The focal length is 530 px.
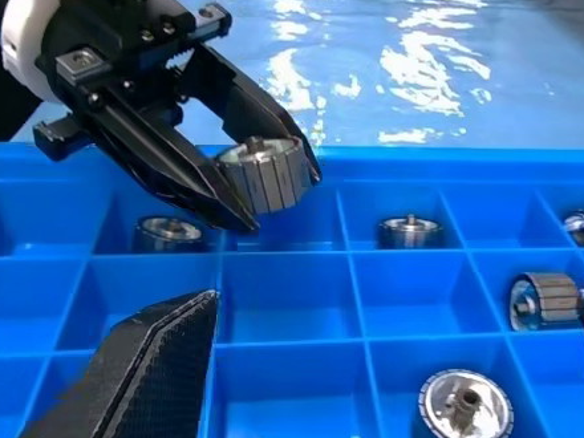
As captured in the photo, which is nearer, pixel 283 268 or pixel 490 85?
pixel 283 268

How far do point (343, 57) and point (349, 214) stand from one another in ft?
0.97

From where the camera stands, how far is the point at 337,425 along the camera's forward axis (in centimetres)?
18.9

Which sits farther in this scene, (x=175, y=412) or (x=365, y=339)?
(x=365, y=339)

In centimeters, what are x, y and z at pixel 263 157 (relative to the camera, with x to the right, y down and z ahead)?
(-1.0, -2.2, 19.2)

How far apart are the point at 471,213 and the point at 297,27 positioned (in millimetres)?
388

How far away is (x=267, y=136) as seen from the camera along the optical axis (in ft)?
0.74

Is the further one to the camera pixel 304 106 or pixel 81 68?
pixel 304 106

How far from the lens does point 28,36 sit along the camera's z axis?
201 mm

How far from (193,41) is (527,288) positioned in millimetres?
174

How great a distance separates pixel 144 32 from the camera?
7.81 inches

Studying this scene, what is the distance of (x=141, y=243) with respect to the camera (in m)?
0.24

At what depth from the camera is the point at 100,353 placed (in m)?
0.07

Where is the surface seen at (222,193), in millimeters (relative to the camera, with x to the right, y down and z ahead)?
(-24, -9, 185)

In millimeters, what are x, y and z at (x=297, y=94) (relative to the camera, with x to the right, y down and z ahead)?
(6, -103, 441)

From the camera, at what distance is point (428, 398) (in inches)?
7.00

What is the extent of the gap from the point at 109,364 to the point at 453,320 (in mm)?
185

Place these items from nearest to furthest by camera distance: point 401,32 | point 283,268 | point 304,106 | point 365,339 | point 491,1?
point 365,339 < point 283,268 < point 304,106 < point 401,32 < point 491,1

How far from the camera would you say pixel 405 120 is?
1.349 ft

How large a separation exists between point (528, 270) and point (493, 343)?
0.180ft

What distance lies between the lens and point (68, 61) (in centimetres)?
18.9

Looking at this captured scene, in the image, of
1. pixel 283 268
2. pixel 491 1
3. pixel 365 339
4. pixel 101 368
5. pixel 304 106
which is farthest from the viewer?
pixel 491 1

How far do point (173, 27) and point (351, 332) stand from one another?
13.9cm
